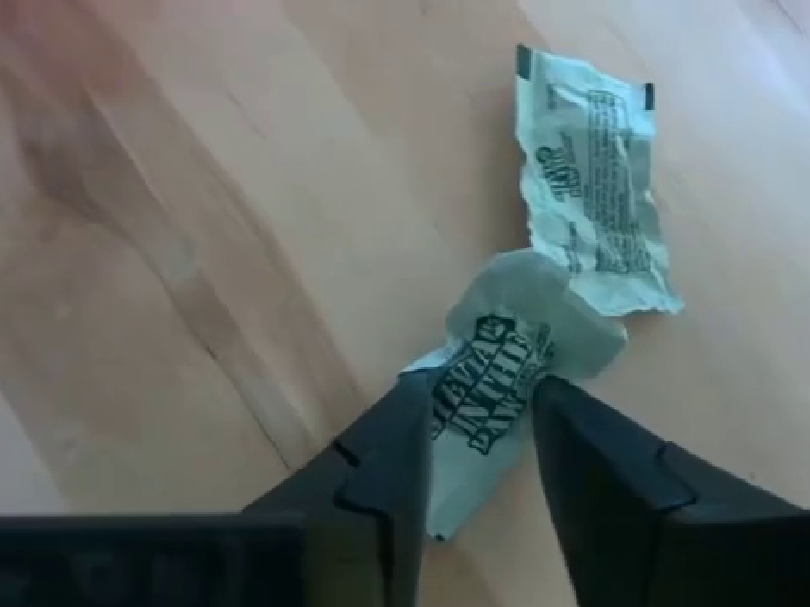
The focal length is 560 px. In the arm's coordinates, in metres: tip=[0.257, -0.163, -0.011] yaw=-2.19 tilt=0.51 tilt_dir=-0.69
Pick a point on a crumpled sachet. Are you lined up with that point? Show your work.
Crumpled sachet: pixel (486, 388)
Where the gripper would land: (495, 402)
Offset right in the picture ≈ -0.003 m
Offset up in the picture ≈ 0.003 m
Picture right, in the arm's axes = (cos(yaw), sin(yaw)) = (cos(-2.19), sin(-2.19)) = (-0.580, -0.814)
Picture up, in the arm's axes = (-sin(yaw), cos(yaw)) = (0.814, -0.580)
Move = offset right × picture right + offset up × picture up = -0.003 × (-0.580, -0.814) + 0.003 × (0.814, -0.580) = (0.004, 0.001) m
New position = tip + move = (0.257, -0.163) + (0.004, 0.001) = (0.261, -0.162) m
Distance to move = √(0.004² + 0.001²) = 0.004 m
Lined up (within 0.02 m)? 0.004 < 0.02, so yes
